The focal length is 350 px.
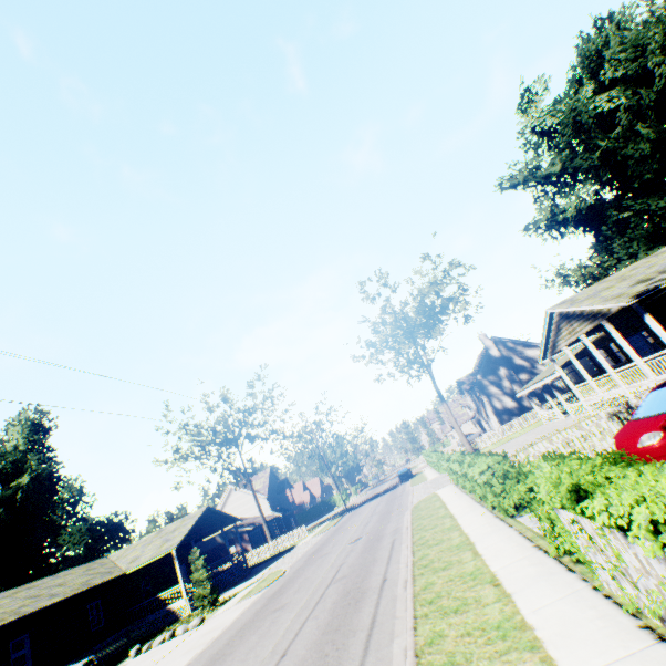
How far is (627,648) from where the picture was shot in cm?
405

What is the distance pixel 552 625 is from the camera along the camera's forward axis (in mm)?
5060

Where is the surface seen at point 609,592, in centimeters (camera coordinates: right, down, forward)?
(404, 380, 516)

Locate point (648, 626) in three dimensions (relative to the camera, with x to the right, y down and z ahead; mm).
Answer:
(3785, 3522, 4222)

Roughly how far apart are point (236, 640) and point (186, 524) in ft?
64.4

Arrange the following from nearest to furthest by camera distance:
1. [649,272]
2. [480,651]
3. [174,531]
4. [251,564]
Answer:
[480,651] < [649,272] < [174,531] < [251,564]

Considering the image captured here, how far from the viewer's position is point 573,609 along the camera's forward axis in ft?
17.0

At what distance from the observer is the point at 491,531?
10315 mm

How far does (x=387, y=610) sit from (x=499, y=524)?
13.9 ft

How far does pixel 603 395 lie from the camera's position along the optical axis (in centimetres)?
2110

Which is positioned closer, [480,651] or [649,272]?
[480,651]

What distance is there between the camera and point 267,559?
36188 millimetres

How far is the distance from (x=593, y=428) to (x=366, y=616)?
1028cm

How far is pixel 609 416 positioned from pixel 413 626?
35.4 ft

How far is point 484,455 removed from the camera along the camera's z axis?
13656mm

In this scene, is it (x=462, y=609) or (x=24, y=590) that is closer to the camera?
(x=462, y=609)

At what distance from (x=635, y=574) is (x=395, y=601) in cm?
671

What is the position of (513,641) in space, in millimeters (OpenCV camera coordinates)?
(2643, 4504, 5119)

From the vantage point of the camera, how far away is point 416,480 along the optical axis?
38839 mm

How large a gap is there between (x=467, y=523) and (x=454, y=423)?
28.0 metres

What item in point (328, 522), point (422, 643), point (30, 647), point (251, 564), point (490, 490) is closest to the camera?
point (422, 643)

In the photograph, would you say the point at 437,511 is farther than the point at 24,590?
No

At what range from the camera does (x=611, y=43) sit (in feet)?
122
